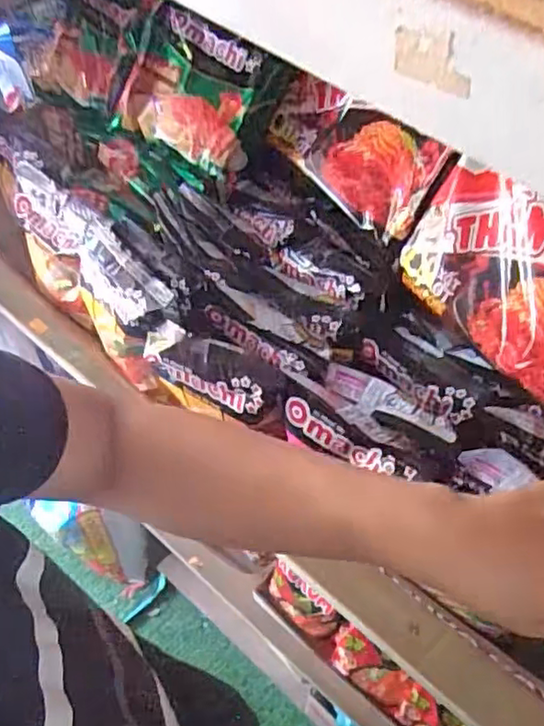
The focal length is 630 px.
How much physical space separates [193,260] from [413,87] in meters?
0.390

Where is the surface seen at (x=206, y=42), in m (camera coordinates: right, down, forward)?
(-0.050, -0.247, 0.574)

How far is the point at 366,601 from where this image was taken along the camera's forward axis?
0.469m

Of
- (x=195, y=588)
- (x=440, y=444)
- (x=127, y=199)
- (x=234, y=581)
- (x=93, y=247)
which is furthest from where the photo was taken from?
(x=195, y=588)

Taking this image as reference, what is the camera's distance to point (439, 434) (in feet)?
1.391

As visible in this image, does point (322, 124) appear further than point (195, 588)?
No

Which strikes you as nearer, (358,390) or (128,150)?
(358,390)

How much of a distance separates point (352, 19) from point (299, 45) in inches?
0.80

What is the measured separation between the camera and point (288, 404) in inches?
17.27

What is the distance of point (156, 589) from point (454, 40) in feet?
4.535

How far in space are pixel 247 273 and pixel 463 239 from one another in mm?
171

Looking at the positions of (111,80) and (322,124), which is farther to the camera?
(111,80)

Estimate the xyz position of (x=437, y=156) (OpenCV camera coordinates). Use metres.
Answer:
(0.123, -0.143, 0.494)

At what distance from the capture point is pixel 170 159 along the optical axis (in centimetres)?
60.9

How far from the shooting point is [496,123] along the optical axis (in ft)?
0.487

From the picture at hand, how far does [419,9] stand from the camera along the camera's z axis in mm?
147

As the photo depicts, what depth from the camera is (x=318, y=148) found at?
0.560 metres

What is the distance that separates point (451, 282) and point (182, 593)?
1.102 metres

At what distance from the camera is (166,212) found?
57.3cm

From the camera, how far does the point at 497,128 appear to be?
0.149m

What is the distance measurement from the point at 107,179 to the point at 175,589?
0.997 meters

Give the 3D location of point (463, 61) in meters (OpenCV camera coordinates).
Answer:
(0.041, -0.061, 0.146)

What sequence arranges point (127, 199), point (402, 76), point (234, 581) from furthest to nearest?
1. point (234, 581)
2. point (127, 199)
3. point (402, 76)
